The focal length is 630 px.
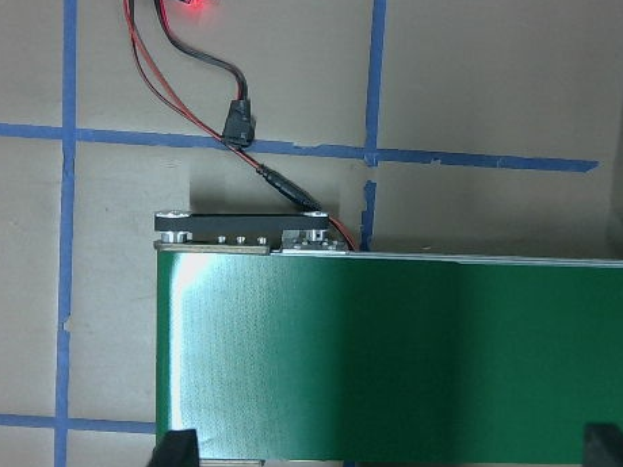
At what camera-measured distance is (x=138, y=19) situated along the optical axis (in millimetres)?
489

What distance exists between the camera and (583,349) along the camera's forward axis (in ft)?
1.45

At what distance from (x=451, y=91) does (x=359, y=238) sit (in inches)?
5.48

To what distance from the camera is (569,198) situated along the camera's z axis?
1.654 feet

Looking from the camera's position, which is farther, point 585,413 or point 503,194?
point 503,194

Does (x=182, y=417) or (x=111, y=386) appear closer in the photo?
(x=182, y=417)

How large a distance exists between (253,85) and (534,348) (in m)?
0.29

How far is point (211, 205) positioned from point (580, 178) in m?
0.30

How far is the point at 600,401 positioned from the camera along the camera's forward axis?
44.7cm

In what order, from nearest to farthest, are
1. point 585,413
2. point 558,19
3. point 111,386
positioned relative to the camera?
point 585,413 < point 558,19 < point 111,386

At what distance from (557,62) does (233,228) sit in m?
0.29

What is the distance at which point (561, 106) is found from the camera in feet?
1.62

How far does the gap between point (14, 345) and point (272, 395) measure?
9.03 inches

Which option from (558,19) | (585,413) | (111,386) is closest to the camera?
(585,413)

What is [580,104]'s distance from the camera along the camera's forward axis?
1.621 feet

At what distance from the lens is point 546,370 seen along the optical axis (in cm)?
44.5

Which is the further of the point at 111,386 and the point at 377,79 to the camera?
the point at 111,386

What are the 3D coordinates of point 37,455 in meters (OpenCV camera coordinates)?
(-0.228, 0.185, 0.538)

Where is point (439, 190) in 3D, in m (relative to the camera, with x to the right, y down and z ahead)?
(0.104, -0.035, 0.504)

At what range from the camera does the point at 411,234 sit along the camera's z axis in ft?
1.67

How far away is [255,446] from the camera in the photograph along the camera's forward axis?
45.4 cm

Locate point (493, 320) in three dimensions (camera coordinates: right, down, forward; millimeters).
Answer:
(129, 61, 441)

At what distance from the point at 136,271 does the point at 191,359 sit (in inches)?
4.19
